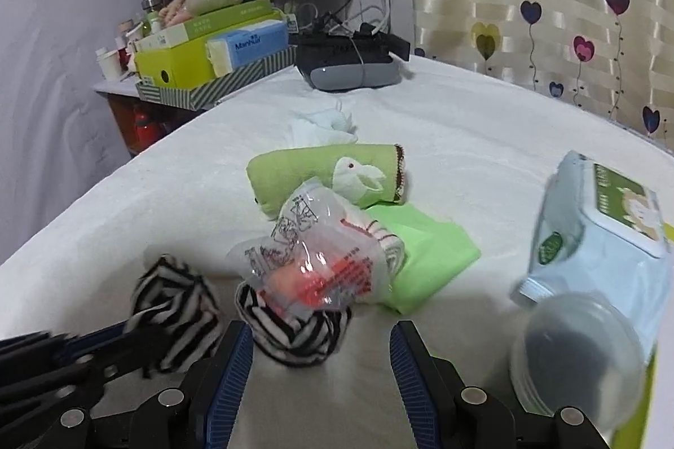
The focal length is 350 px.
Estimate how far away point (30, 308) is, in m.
0.23
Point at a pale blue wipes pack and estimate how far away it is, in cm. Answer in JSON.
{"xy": [600, 234], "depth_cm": 13.9}
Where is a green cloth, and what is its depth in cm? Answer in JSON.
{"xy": [362, 173], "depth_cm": 23.7}
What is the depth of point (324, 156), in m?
0.24
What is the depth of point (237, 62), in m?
0.50
